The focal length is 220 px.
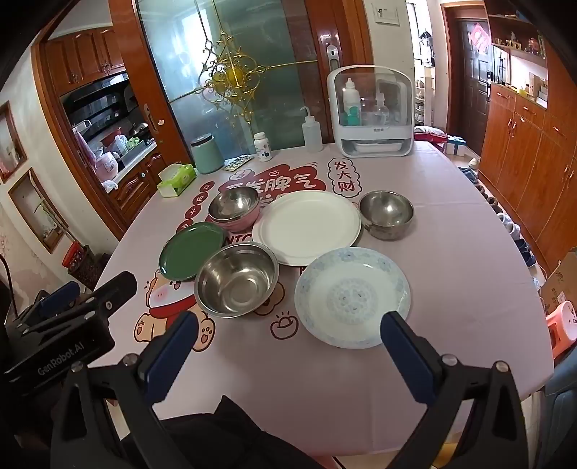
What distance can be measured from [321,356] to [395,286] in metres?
0.159

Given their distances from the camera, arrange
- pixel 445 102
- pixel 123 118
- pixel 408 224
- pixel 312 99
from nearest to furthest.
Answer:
pixel 408 224 → pixel 312 99 → pixel 123 118 → pixel 445 102

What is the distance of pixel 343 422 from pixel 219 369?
20.1 centimetres

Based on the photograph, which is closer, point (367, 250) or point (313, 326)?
point (313, 326)

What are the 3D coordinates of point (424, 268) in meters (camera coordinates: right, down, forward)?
(0.244, 0.036, 0.343)

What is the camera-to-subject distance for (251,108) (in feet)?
2.297

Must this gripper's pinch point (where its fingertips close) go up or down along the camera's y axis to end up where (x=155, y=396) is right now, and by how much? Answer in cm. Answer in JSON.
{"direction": "down", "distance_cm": 2.1}

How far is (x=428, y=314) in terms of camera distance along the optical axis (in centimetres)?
28.8

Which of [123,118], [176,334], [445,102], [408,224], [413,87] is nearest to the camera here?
[176,334]

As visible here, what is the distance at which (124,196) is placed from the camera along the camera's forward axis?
4.182 ft

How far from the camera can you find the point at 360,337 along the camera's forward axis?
0.939 ft

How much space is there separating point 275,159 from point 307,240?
423mm

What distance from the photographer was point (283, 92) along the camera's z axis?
652 millimetres

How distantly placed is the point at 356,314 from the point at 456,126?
11.195 ft

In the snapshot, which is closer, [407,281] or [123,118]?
[407,281]

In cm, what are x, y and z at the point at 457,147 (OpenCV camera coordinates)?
(201.3, -121.3, 186.5)

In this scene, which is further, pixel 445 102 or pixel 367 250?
pixel 445 102

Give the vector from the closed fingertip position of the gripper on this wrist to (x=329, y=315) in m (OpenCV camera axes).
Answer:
(0.060, 0.065, 0.191)

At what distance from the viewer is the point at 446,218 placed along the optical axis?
1.333ft

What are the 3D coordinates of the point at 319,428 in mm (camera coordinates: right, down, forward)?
(40, 236, 216)

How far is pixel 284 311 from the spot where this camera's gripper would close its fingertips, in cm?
22.9

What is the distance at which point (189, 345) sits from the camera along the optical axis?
0.095m

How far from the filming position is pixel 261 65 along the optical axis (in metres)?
0.569

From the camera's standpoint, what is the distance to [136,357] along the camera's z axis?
65 millimetres

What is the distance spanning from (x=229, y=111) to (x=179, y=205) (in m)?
0.412

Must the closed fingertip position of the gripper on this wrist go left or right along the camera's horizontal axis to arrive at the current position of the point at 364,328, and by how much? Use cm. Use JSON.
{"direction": "right", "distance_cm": 10.8}

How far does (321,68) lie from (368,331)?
0.781 meters
